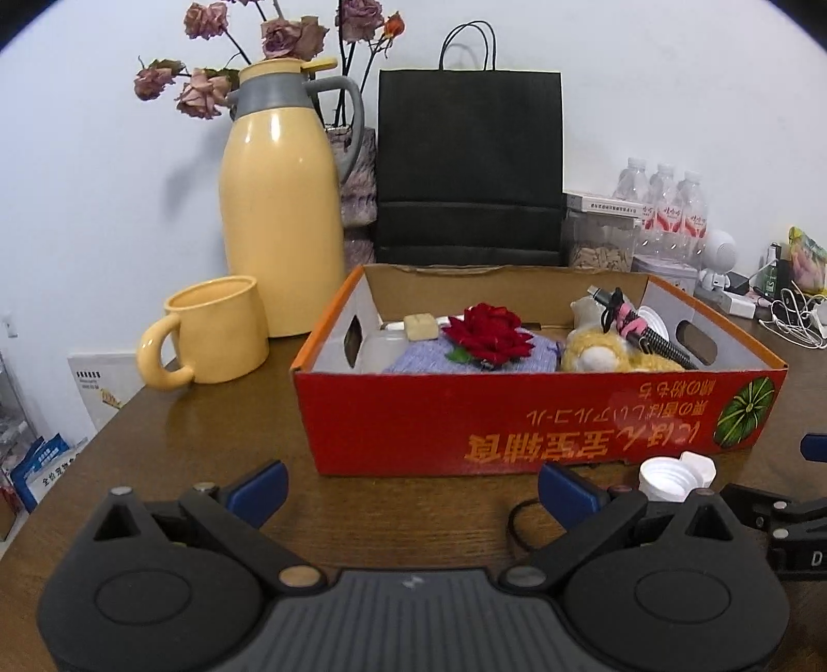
1. Scanned at equal distance, which of the yellow jug or the red rose at (x=489, y=334) would fill more pixels of a time-of-flight sensor's image?
The yellow jug.
2. With the camera held level facing north, which way from centre lies the yellow jug, west or east?
West.
3. Would someone be mistaken to describe the yellow jug as bigger than the red rose at (x=489, y=334)?
No.
4. If a scanner swept across the photo starting from its right edge, which would it reach first, the yellow jug or the red rose at (x=489, y=334)?
The red rose.
